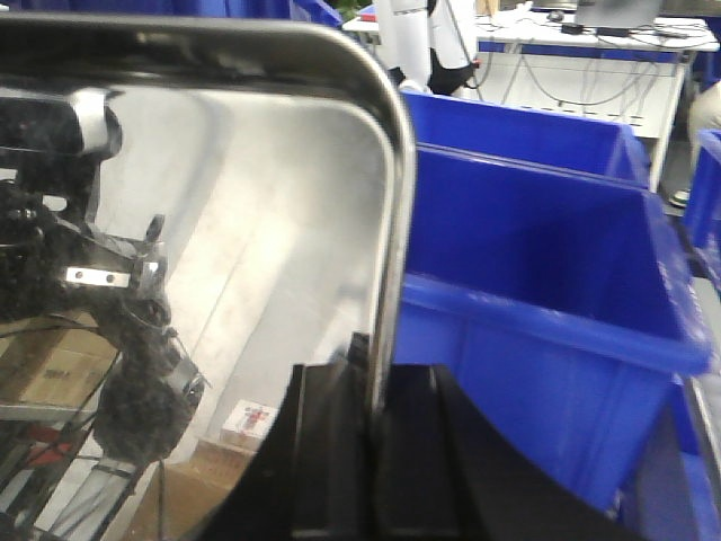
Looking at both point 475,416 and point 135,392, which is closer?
point 475,416

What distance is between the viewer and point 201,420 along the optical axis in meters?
0.158

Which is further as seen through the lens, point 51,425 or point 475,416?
point 51,425

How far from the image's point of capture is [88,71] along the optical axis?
0.175 metres

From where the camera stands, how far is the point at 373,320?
12.3 cm

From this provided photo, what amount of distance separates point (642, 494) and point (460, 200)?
0.399 meters

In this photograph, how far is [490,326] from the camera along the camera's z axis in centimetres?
37.7

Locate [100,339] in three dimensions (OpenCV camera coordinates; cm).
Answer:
(-7.6, 2.5, 16.5)

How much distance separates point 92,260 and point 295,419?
103mm

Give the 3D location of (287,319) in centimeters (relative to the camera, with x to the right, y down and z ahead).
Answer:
(-2.0, 1.8, 15.6)

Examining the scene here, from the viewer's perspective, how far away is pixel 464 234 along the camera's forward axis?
2.420 ft

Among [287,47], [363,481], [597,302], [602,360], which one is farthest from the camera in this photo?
[597,302]

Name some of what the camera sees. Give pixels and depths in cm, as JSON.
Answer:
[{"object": "pan", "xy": [258, 224], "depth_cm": 16.4}]

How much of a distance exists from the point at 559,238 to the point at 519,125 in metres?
0.323

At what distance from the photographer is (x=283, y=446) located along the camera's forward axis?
9.1 centimetres

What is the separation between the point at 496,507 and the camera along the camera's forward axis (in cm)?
6.8

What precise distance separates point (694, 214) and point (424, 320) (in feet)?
1.683

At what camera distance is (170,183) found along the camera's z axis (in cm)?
17.1
